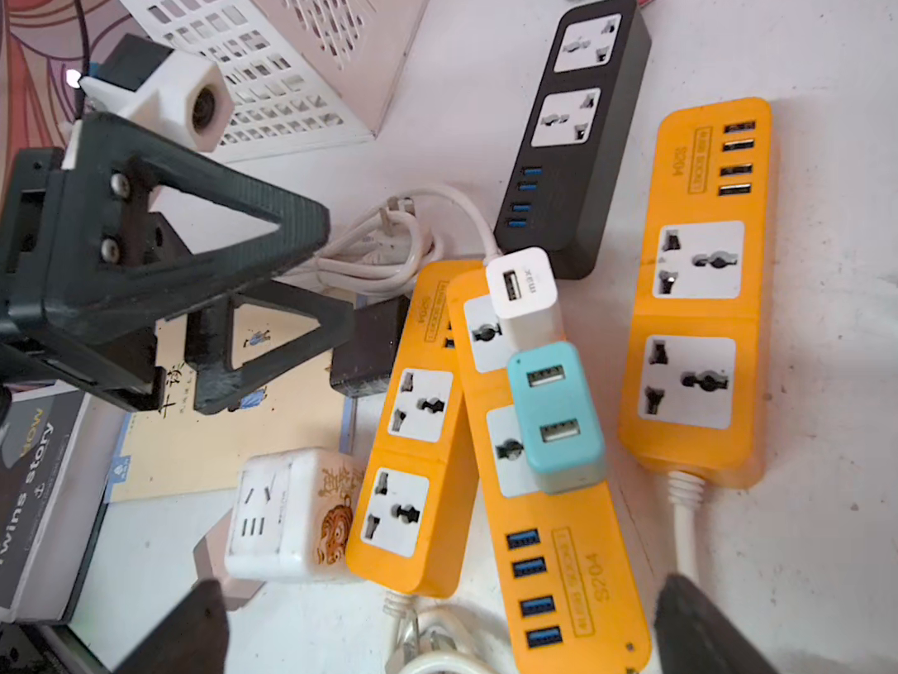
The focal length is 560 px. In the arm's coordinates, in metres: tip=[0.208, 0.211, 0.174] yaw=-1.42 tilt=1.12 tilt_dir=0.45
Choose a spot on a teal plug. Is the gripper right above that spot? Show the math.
Teal plug: pixel (564, 446)
Spot straight below the gripper: (670, 645)
Offset right in the picture ≈ -0.005 m
Offset up in the picture ≈ 0.050 m
Picture right, in the arm's axes = (cos(yaw), sin(yaw)) = (cos(-1.42), sin(-1.42)) = (0.150, -0.989)
Picture up, in the arm's axes = (-sin(yaw), cos(yaw)) = (0.989, 0.150)
Move = offset right × picture right + offset up × picture up = -0.005 × (0.150, -0.989) + 0.050 × (0.989, 0.150) = (0.049, 0.012) m
Target = tip + move = (0.208, 0.211) + (0.049, 0.012) = (0.257, 0.223) m
Length of the move = √(0.049² + 0.012²) = 0.050 m
Lined up (within 0.02 m)? 0.050 ≥ 0.02, so no
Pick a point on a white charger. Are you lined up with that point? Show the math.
White charger: pixel (300, 487)
Spot straight below the gripper: (670, 645)
Offset right in the picture ≈ -0.149 m
Offset up in the picture ≈ 0.062 m
Picture right, in the arm's axes = (cos(yaw), sin(yaw)) = (cos(-1.42), sin(-1.42)) = (0.150, -0.989)
Picture up, in the arm's axes = (-sin(yaw), cos(yaw)) = (0.989, 0.150)
Move = offset right × picture right + offset up × picture up = -0.149 × (0.150, -0.989) + 0.062 × (0.989, 0.150) = (0.039, 0.157) m
Target = tip + move = (0.208, 0.211) + (0.039, 0.157) = (0.247, 0.368) m
Length of the move = √(0.039² + 0.157²) = 0.162 m
Lined up (within 0.02 m)? 0.162 ≥ 0.02, so no
